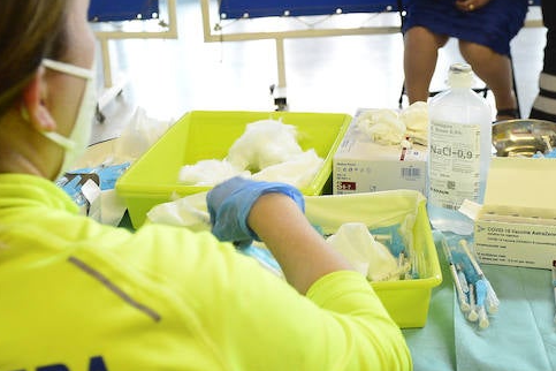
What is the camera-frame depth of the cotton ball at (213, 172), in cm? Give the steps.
Edges: (179, 181), (241, 169)
Physical size parallel to the image plane ≈ 9.4 cm
Size in the image = √((241 - 179)² + (181 - 169)²) = 63 px
Focal length ≈ 1010 px
Distance from the camera = focal length × physical size / size in the image = 1010 × 9.4 / 63 = 150.7 cm
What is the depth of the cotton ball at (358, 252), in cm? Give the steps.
Edges: (341, 225), (394, 279)
Physical size parallel to the image plane ≈ 9.4 cm
Size in the image = √((394 - 341)² + (279 - 225)²) = 76 px
Distance from the camera = focal length × physical size / size in the image = 1010 × 9.4 / 76 = 124.9 cm
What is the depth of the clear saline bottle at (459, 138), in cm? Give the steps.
Edges: (462, 63), (459, 234)
Physical size parallel to the image plane ≈ 24.6 cm
Size in the image = √((462 - 459)² + (234 - 63)²) = 171 px
Distance from the camera = focal length × physical size / size in the image = 1010 × 24.6 / 171 = 145.3 cm
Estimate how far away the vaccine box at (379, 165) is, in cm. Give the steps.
Edges: (333, 162), (427, 162)
Physical size parallel to the image plane ≈ 13.9 cm
Size in the image = 427 - 333 = 94 px
Distance from the camera = focal length × physical size / size in the image = 1010 × 13.9 / 94 = 149.4 cm
